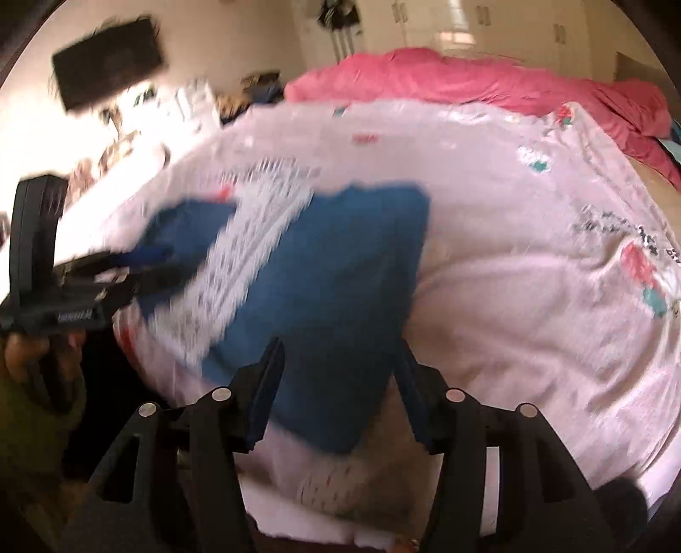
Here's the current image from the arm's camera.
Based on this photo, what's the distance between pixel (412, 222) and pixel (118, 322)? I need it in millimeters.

360 mm

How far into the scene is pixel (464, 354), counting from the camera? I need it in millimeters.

140 mm

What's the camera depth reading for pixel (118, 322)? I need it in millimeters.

239 mm

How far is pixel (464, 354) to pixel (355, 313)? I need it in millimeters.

75 mm

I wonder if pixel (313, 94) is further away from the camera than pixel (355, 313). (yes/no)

yes

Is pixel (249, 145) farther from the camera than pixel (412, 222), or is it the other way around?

pixel (249, 145)

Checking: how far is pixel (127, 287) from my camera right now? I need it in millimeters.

140 mm

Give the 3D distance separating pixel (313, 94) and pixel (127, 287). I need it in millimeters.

942 mm

